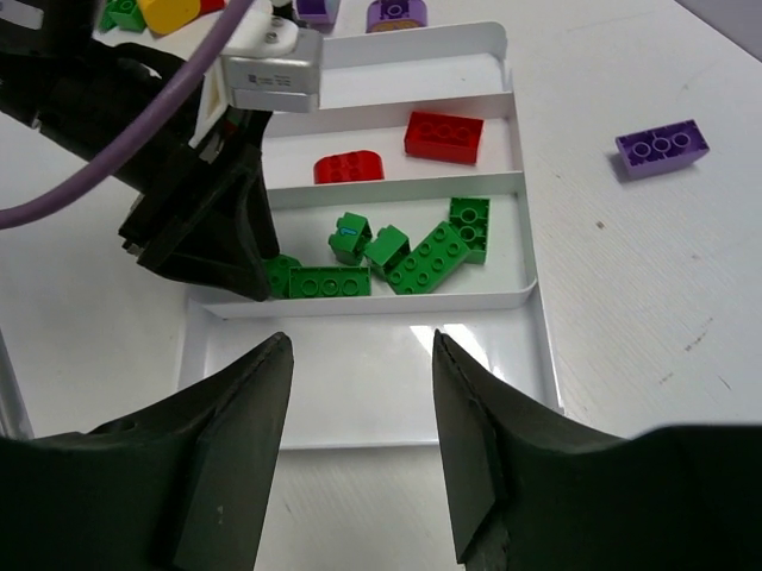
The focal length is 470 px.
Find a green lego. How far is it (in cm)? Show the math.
Pixel: (443, 250)
Edge pixels: (400, 294), (459, 235)
Size in pixels = √((459 - 400)² + (294 - 235)²) = 83 px
True size ≈ 6.3 cm
Distance = focal length · true size / size in pixels = 470 · 6.3 / 83 = 35.7 cm
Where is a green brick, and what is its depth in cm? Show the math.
Pixel: (311, 282)
Edge pixels: (289, 283), (369, 281)
Size in pixels = √((369 - 289)² + (283 - 281)²) = 80 px
True size ≈ 6.4 cm
Distance = focal length · true size / size in pixels = 470 · 6.4 / 80 = 37.6 cm
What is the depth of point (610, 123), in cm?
40.9
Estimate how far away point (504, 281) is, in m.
0.368
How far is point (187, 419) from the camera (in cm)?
8.0
